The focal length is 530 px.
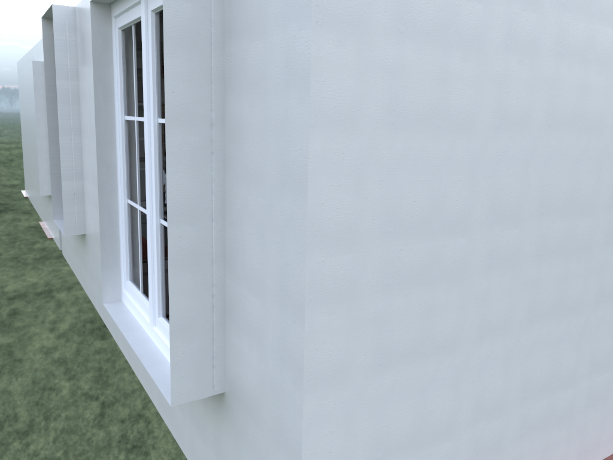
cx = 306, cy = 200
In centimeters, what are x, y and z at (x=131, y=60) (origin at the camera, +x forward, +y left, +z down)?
(351, 116, -93)

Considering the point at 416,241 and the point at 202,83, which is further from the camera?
the point at 202,83

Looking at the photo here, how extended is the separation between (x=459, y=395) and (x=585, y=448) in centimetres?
128

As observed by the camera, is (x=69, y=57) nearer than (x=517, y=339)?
No

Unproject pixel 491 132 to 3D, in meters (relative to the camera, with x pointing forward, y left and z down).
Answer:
(2.21, -0.77, -0.28)

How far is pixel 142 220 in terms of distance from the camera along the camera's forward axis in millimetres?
4479

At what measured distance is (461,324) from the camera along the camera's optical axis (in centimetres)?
230

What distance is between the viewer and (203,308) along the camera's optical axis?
2.41 m

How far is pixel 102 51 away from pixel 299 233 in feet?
7.53

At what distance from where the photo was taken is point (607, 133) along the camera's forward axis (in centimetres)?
268

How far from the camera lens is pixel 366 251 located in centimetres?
195

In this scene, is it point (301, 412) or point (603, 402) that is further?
point (603, 402)

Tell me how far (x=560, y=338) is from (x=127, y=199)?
2.73m

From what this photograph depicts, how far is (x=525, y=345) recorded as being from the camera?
8.46ft

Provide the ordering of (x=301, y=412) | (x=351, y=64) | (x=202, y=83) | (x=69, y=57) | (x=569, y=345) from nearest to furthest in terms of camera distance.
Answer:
(x=351, y=64) < (x=301, y=412) < (x=202, y=83) < (x=569, y=345) < (x=69, y=57)

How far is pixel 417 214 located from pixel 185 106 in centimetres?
105

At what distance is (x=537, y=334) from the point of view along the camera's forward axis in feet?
8.59

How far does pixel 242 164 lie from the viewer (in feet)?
7.22

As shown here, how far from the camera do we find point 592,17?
246 centimetres

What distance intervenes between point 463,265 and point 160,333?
67.5 inches

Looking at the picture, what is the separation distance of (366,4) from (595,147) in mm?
1558

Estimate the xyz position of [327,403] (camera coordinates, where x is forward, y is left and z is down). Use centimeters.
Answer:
(196, -8, 75)

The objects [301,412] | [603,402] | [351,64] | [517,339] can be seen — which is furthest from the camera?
[603,402]
